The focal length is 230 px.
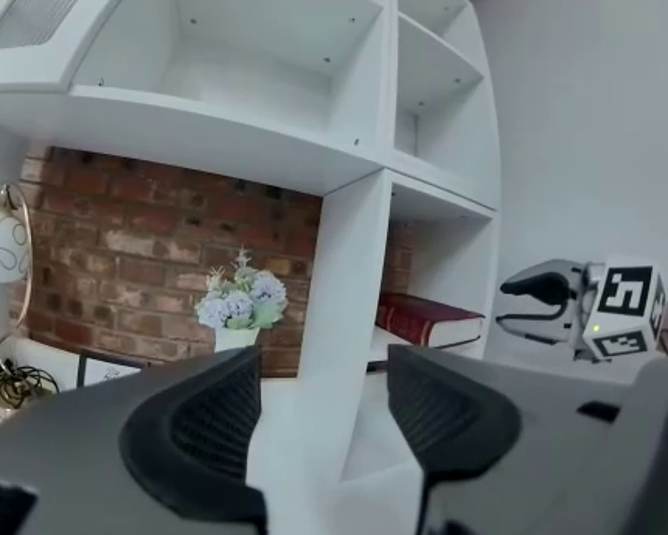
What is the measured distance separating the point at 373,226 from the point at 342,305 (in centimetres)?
13.3

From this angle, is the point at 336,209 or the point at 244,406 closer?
the point at 244,406

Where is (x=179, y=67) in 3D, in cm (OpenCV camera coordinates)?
(-34.1, -42.5, 33.9)

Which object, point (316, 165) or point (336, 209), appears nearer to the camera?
point (316, 165)

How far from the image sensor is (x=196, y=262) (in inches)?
18.91

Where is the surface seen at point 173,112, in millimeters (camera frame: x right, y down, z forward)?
(-176, -163, 189)

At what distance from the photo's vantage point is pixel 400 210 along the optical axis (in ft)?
1.542

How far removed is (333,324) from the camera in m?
0.387

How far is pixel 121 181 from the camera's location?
38.6 cm

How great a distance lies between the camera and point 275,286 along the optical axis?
0.403m

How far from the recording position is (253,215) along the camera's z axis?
517 mm

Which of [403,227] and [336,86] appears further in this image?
[403,227]

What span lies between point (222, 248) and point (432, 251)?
19.46 inches

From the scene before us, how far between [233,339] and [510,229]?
0.840 meters

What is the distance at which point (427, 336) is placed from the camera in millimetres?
328

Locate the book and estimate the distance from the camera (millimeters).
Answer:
[429,319], 338 millimeters

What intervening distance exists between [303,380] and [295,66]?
2.375 feet

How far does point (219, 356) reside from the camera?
3.20 inches
